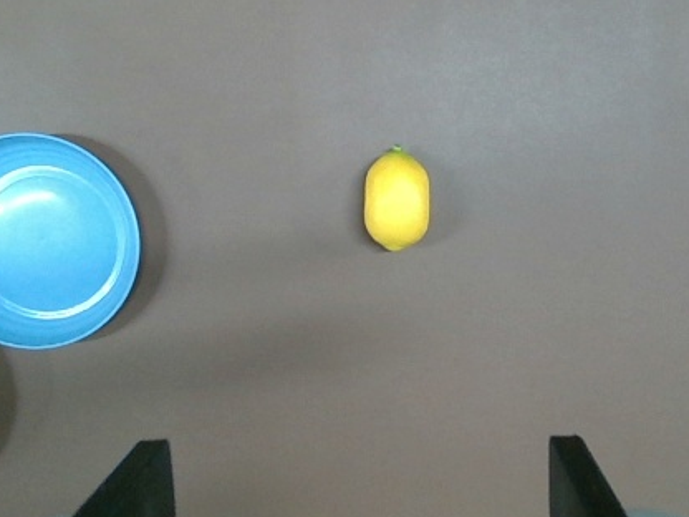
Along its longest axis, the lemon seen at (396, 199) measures 0.09 m.
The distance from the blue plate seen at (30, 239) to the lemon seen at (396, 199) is 0.35 m.
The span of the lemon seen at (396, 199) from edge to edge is 0.06 m.
